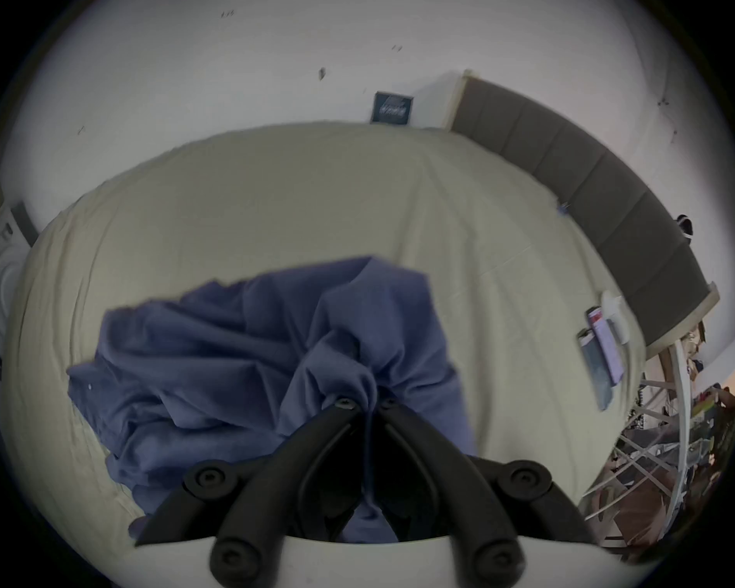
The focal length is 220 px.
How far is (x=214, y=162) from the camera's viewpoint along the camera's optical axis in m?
0.32

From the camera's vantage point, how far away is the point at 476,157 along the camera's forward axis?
0.46m

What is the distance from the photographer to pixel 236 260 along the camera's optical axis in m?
0.20

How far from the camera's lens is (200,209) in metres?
0.24

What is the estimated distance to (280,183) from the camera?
0.29 metres

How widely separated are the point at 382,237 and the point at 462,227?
0.12m

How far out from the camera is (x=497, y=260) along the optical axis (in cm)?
25.9

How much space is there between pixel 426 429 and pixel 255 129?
0.71 meters

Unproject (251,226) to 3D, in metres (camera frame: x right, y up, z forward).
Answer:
(-0.138, 0.080, 0.232)

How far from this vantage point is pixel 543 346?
0.667 ft

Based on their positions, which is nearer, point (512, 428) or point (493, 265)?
point (512, 428)

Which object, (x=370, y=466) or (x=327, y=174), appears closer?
(x=370, y=466)

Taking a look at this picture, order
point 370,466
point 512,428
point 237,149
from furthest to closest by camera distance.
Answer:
point 237,149 → point 512,428 → point 370,466

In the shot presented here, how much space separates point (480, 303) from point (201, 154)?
628 mm

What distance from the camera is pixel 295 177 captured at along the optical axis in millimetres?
300

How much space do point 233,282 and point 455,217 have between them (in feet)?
0.96

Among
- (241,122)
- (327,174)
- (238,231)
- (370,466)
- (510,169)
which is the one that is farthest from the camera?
(241,122)

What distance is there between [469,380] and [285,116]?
913 mm

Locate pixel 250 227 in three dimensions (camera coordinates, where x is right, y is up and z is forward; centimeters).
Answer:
(-13.9, 7.9, 23.1)

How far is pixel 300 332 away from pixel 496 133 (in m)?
0.92

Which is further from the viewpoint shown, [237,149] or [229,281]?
[237,149]

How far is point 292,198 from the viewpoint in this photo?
0.27 metres

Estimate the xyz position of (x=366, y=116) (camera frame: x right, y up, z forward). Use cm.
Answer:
(-0.4, 71.0, 69.6)
